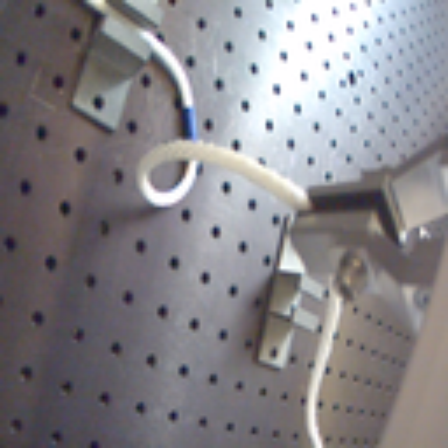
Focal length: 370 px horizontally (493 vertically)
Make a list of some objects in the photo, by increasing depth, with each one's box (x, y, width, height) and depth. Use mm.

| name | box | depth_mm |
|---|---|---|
| gray metal bracket | [74, 0, 87, 130] | 188 |
| gray metal bracket | [259, 231, 67, 137] | 259 |

